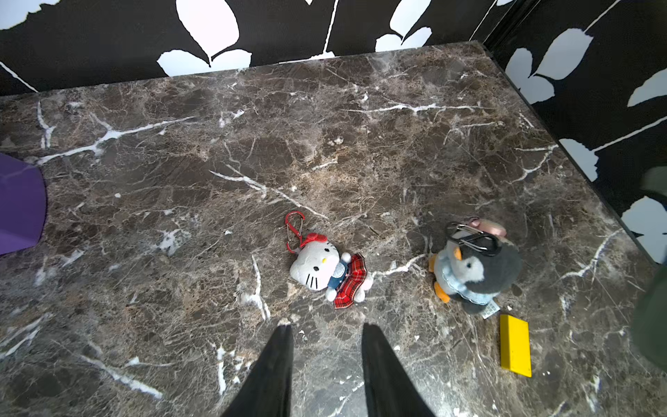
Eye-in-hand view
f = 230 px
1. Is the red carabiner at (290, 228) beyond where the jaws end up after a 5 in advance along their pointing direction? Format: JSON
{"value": true}
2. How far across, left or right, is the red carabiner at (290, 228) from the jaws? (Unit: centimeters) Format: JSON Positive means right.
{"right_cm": -4.9}
